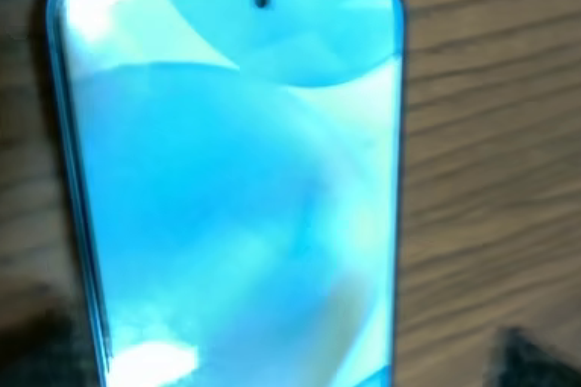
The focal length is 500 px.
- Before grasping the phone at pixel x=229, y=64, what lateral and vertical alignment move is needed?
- The offset is 1 centimetre left and 5 centimetres up.
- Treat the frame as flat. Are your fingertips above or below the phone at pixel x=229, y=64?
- The fingertips appear below the phone at pixel x=229, y=64 in the frame.
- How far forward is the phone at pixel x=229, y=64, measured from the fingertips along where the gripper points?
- The phone at pixel x=229, y=64: 2 centimetres.
